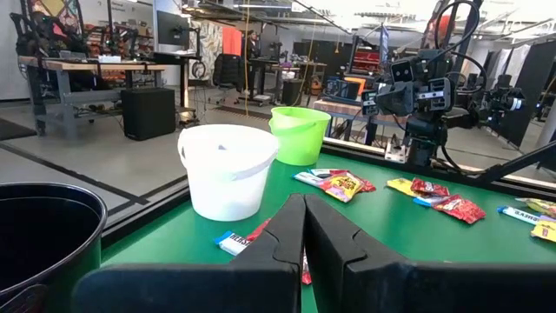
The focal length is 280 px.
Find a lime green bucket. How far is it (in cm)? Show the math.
Location: (298, 124)
Endpoints: (271, 130), (322, 141)
Span in the image = √((322 - 271)² + (141 - 130)²) = 52 px
Real span ≈ 12.6 cm
Distance = focal length · real span / span in the image = 280 · 12.6 / 52 = 67.8 cm
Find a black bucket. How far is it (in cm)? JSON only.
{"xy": [53, 213], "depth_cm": 24.7}
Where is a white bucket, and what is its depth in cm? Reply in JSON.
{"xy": [238, 160], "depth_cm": 37.7}
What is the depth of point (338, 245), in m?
0.066
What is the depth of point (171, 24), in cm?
385.9
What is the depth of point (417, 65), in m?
0.551
